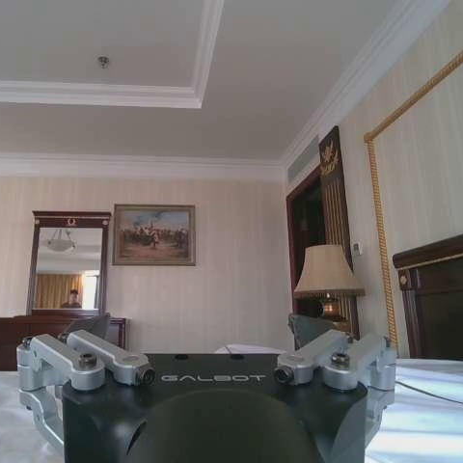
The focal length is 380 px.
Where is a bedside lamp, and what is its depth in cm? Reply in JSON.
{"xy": [328, 279], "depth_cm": 228.9}
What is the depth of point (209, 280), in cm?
362.1
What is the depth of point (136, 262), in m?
3.605
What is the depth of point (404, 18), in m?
2.004
